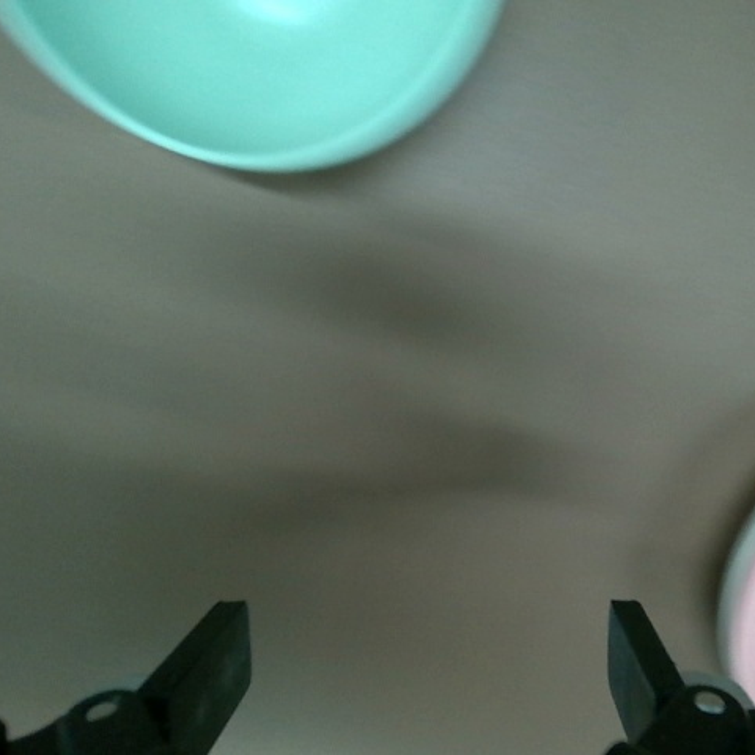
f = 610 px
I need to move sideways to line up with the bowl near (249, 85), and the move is 65 millimetres left.
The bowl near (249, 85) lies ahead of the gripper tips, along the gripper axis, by 56 millimetres.
